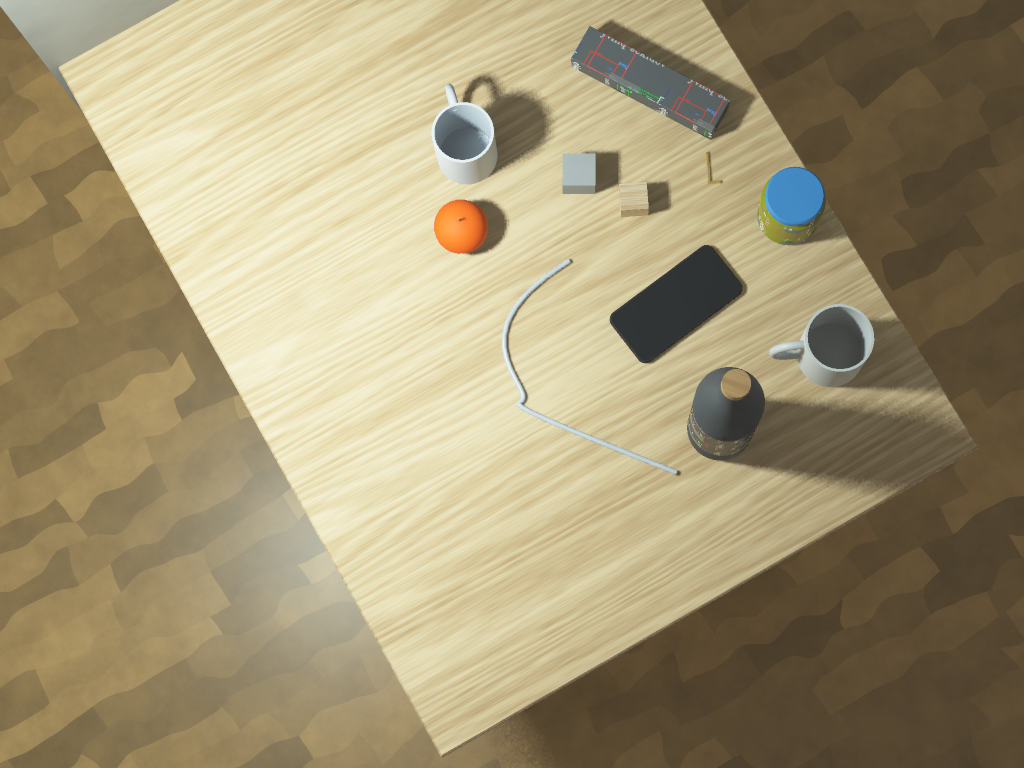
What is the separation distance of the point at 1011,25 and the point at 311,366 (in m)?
1.393

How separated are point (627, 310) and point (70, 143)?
120.7 centimetres

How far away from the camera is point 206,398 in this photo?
337.9cm

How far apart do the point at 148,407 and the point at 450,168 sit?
0.960 metres

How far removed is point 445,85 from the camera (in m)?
2.674

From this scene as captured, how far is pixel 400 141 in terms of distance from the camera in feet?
8.741

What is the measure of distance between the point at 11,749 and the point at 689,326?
4.322 feet

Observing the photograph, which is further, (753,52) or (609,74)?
(753,52)

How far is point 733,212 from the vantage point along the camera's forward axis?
2635 mm

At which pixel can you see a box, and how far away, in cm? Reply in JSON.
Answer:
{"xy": [650, 82], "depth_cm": 263.0}

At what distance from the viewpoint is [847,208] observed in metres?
3.394

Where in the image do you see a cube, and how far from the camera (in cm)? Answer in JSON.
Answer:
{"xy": [578, 173], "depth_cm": 261.0}

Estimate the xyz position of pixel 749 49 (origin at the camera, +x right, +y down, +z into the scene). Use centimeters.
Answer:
(36.5, -51.4, 344.2)

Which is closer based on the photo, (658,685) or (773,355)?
(773,355)

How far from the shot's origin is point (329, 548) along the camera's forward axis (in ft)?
8.478

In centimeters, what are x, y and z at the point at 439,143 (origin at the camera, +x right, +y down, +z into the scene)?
(-8.5, -28.3, 263.7)

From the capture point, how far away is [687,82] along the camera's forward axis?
103.48 inches

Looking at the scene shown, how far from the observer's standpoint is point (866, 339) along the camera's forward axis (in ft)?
8.343
